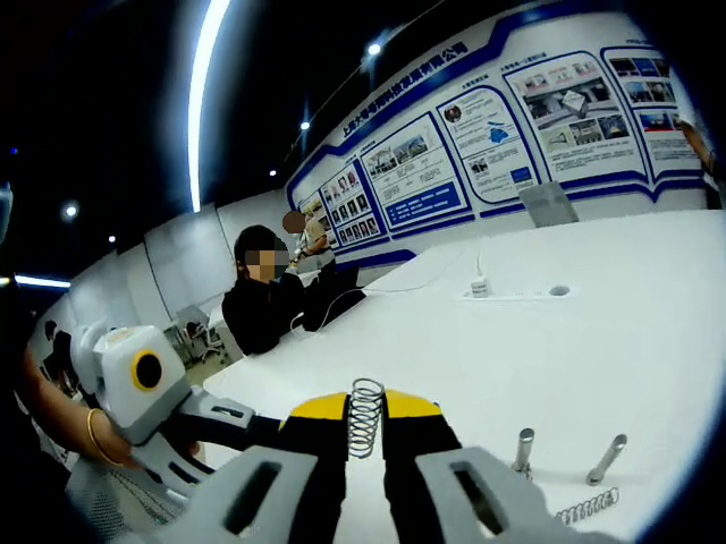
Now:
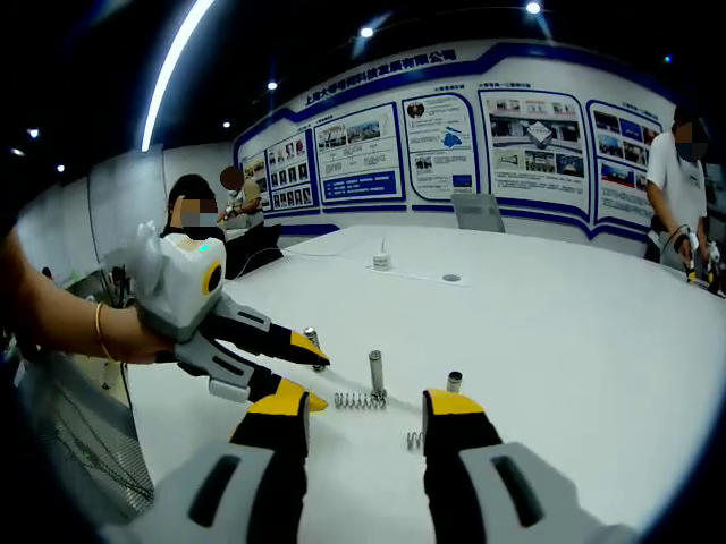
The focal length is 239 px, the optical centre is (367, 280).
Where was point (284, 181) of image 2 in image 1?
[346, 216]
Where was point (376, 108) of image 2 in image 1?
[413, 122]
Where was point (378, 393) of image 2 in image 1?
[522, 468]
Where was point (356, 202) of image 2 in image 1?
[424, 222]
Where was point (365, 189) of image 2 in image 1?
[429, 207]
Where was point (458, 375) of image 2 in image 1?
[623, 439]
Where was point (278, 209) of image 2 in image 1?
[346, 244]
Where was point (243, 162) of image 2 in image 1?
[300, 205]
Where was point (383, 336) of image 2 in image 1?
[512, 386]
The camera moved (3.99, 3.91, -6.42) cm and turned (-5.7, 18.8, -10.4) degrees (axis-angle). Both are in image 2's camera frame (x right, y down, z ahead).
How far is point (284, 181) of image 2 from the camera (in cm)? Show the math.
Same point in image 1: (346, 216)
Lens distortion: too large to triangulate
Depth ≈ 325.0 cm
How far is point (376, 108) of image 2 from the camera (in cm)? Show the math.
Same point in image 1: (413, 122)
Lens distortion: too large to triangulate
Depth ≈ 204.0 cm
